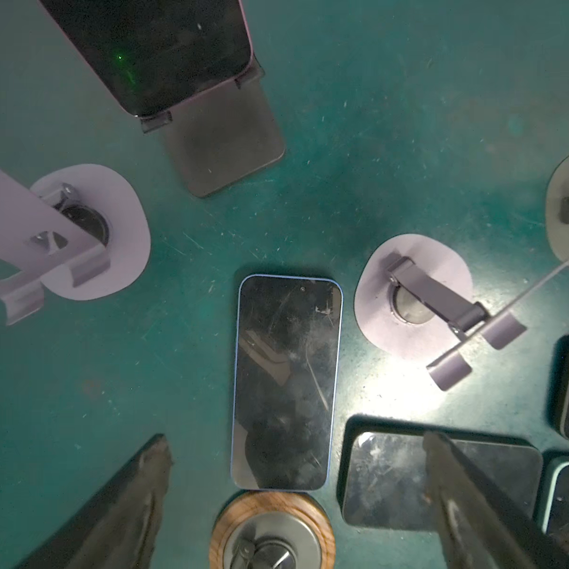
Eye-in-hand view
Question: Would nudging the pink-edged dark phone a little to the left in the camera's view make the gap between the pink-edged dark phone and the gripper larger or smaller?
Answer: Larger

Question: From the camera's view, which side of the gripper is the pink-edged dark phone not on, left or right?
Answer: Right

